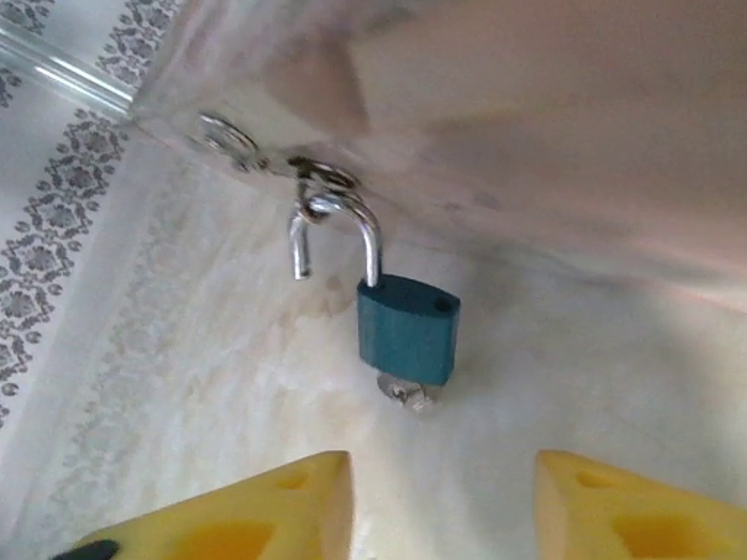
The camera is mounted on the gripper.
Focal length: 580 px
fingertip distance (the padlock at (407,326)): 4 cm.
